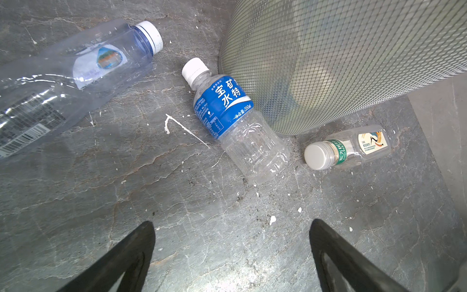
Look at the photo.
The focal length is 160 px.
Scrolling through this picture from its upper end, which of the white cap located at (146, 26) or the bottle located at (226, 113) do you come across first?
the white cap
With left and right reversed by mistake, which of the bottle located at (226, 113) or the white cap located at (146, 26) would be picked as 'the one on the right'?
the white cap
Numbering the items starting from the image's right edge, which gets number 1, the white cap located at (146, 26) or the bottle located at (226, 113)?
the bottle
